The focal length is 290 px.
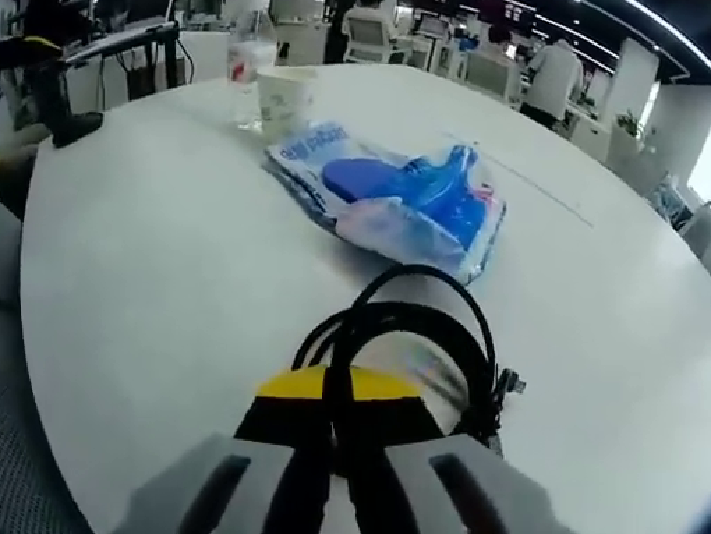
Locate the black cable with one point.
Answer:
[403,324]

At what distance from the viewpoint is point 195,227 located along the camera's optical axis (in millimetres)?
203

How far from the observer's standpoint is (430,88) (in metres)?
0.672

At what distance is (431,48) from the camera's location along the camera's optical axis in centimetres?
286.2

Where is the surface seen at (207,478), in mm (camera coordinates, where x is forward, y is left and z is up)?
(49, 33, -51)

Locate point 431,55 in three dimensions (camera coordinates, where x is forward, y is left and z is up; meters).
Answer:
(2.941, -1.015, 2.648)

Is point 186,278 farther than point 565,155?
No

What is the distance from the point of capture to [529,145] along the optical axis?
516mm

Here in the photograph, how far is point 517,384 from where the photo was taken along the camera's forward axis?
0.476 ft

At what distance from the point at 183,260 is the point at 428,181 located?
183 millimetres

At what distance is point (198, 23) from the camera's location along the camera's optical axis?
3.766 metres

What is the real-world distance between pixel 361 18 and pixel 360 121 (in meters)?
2.749

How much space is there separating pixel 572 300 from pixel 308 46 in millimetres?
5025

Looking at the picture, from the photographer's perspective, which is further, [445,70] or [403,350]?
[445,70]

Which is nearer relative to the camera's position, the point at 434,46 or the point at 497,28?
the point at 497,28

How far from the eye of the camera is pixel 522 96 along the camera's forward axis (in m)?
1.971

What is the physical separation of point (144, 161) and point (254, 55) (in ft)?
0.574

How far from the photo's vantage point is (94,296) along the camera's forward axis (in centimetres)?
14.3
